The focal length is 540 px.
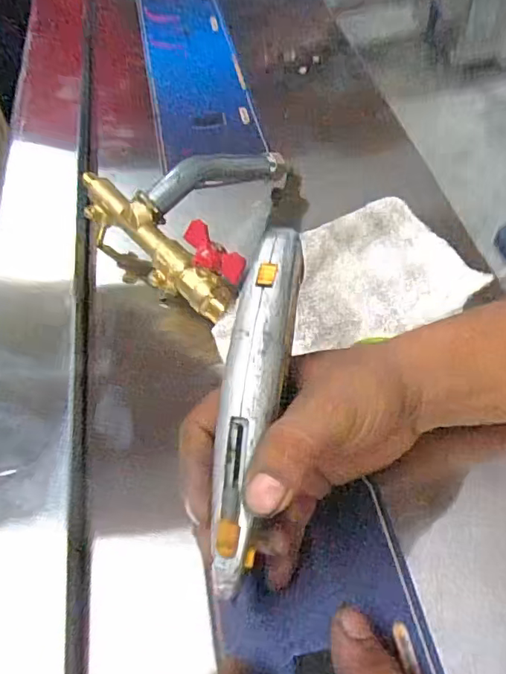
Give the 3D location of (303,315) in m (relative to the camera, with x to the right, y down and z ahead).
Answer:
(0.033, -0.014, 0.351)

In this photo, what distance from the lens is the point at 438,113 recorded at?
1.70m

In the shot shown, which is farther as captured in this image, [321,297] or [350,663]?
[321,297]

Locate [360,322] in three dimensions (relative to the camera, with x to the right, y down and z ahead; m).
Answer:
(0.070, -0.009, 0.351)

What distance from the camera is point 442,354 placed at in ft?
0.87

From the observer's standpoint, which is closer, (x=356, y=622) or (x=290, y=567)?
(x=356, y=622)

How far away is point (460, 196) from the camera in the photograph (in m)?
1.75

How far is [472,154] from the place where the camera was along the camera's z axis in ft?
5.62

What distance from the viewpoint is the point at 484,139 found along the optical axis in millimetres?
1700

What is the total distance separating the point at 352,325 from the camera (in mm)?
351

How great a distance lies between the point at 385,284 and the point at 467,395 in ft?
0.38

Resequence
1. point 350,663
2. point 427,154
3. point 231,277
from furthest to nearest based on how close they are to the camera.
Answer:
1. point 427,154
2. point 231,277
3. point 350,663

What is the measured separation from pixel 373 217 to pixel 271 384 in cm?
21.1

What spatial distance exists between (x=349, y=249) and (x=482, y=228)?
1.62 m

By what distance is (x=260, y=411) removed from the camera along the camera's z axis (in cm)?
22.3

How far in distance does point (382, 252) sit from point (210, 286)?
0.13 meters

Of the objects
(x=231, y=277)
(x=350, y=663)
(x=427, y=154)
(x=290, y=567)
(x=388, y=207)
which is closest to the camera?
(x=350, y=663)

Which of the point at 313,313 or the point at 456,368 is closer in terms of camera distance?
the point at 456,368

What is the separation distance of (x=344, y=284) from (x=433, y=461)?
0.12 m

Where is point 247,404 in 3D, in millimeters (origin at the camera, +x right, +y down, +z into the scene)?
(-2, 28, 224)

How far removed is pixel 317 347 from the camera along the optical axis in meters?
0.34

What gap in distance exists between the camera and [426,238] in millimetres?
381
